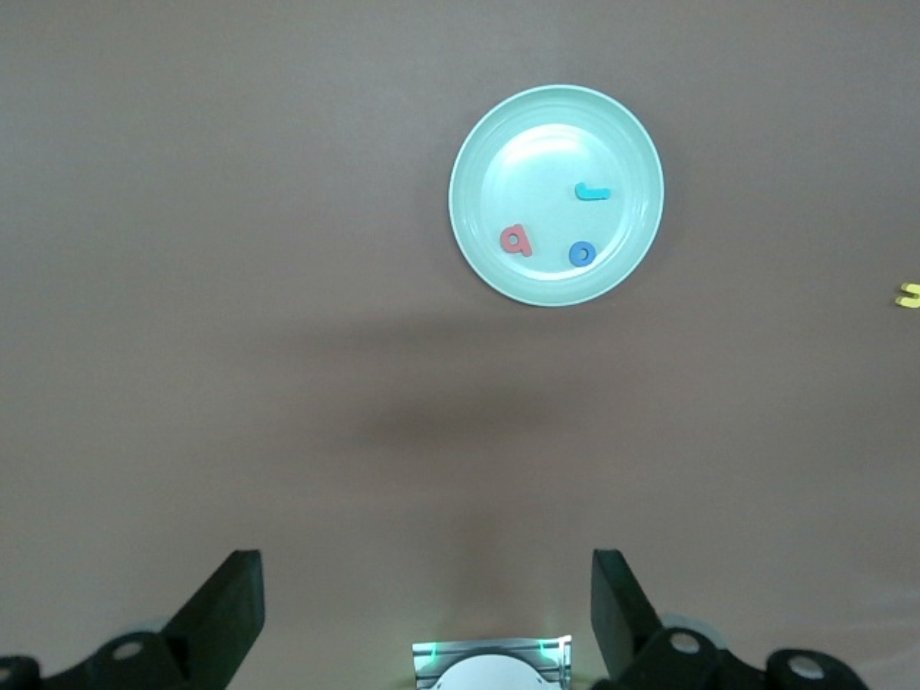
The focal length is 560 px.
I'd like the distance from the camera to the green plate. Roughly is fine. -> 527 mm
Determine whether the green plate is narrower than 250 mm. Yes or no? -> yes
